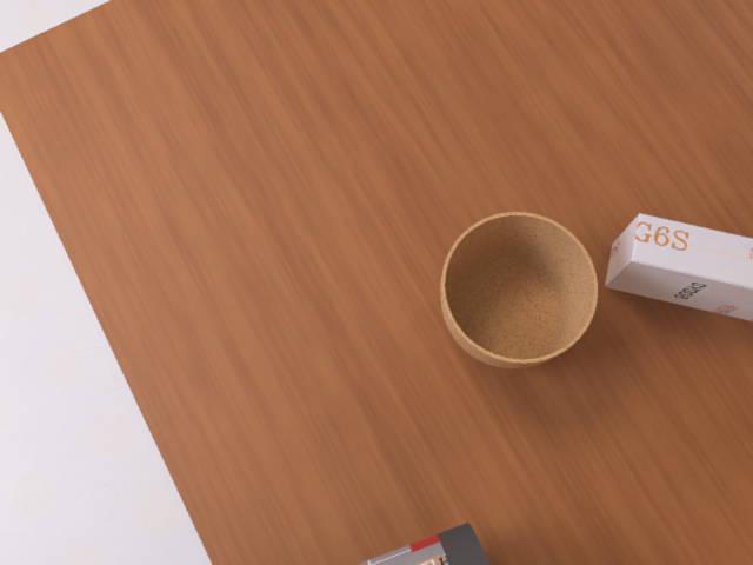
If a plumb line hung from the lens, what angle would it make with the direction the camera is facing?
15°
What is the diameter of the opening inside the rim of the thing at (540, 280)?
0.07 meters
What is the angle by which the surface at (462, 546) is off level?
53°
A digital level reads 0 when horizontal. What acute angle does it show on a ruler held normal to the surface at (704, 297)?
0°
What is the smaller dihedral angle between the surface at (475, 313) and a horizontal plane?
0°
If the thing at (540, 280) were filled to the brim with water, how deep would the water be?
0.05 meters
